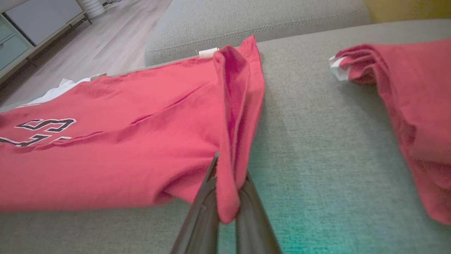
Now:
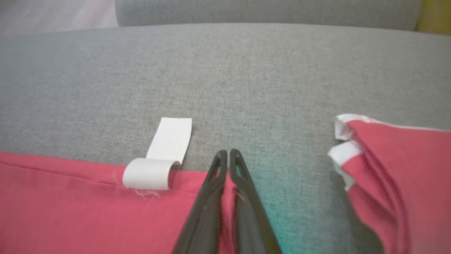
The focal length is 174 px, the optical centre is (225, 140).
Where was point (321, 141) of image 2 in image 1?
[324, 75]
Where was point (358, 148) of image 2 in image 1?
[345, 56]
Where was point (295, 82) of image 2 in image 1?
[296, 56]
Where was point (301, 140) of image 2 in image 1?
[311, 78]
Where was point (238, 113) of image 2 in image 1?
[265, 75]
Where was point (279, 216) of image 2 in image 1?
[312, 112]
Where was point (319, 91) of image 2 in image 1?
[313, 57]
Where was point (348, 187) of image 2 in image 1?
[347, 76]
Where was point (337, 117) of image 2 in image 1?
[329, 60]
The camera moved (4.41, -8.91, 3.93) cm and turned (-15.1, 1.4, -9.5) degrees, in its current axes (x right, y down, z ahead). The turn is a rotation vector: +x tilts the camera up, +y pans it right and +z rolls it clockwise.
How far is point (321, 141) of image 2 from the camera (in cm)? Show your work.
In image 1: (324, 75)
Lens distortion: small
Without the rotation = (324, 75) rotated by (15.1, -1.4, 9.5) degrees = (346, 38)
Shift in y = 38 - 141 = -103 px
Pixels from centre = 38 - 140 = -102 px
Depth = (focal length · move down - pixels from centre · move ahead) / shift = (174 · (-8.91) - (-102) · 3.93) / (-103) = (-1550.34 - (-400.86)) / (-103) = -1149.48 / (-103) = 11.2 cm
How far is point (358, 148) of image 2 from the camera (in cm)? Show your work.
In image 1: (345, 56)
Lens distortion: small
Without the rotation = (345, 56) rotated by (15.1, -1.4, 9.5) degrees = (376, 18)
Shift in y = 18 - 148 = -130 px
Pixels from centre = 18 - 140 = -122 px
Depth = (focal length · move down - pixels from centre · move ahead) / shift = (174 · (-8.91) - (-122) · 3.93) / (-130) = (-1550.34 - (-479.46)) / (-130) = -1070.88 / (-130) = 8.2 cm
